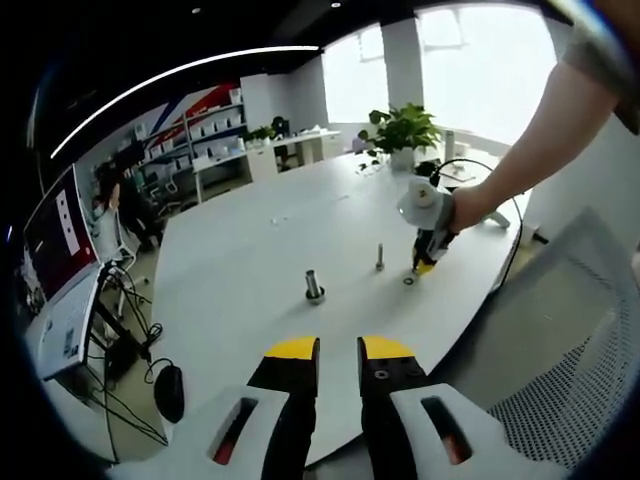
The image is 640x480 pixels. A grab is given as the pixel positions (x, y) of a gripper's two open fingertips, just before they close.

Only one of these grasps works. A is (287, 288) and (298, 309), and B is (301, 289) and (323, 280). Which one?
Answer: B

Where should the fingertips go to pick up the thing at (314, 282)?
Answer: [[299, 291], [326, 279]]

